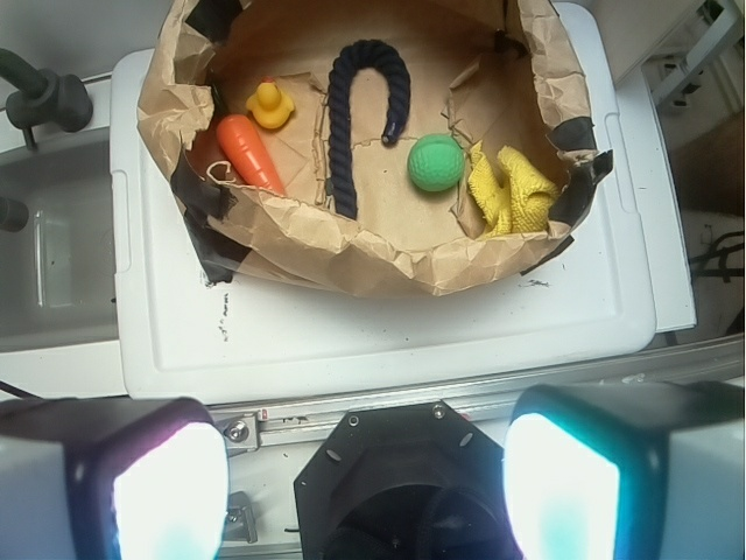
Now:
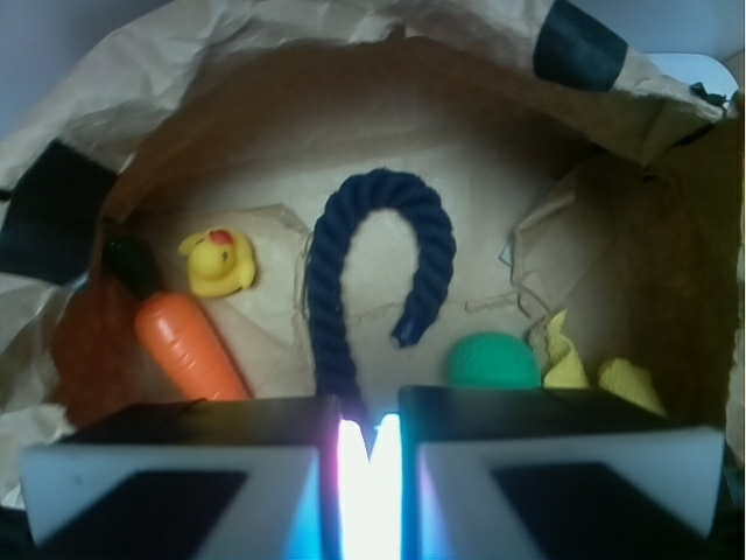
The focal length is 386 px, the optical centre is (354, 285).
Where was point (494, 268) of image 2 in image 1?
[438, 119]
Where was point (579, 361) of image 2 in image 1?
[487, 166]
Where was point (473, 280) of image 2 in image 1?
[420, 123]
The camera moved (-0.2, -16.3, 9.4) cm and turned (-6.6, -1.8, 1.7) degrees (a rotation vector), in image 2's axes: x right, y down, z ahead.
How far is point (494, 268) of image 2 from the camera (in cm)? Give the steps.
Same point in image 1: (438, 119)
Lens distortion: small
With the camera's turn undone = (438, 119) rotated by (6.6, 1.8, -1.7) degrees = (450, 59)
Parallax in y = 59 - 268 = -209 px
Pixels from centre = 59 - 285 = -226 px
Depth = (focal length * move down - pixels from centre * move ahead) / parallax = (386 * (-16.3) - (-226) * 9.4) / (-209) = (-6291.8 - (-2124.4)) / (-209) = -4167.4 / (-209) = 19.9 cm
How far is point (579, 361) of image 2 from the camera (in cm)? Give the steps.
Same point in image 1: (487, 166)
Lens distortion: small
With the camera's turn undone = (487, 166) rotated by (6.6, 1.8, -1.7) degrees = (503, 109)
Parallax in y = 109 - 361 = -252 px
Pixels from centre = 109 - 285 = -176 px
Depth = (focal length * move down - pixels from centre * move ahead) / parallax = (386 * (-16.3) - (-176) * 9.4) / (-252) = (-6291.8 - (-1654.4)) / (-252) = -4637.4 / (-252) = 18.4 cm
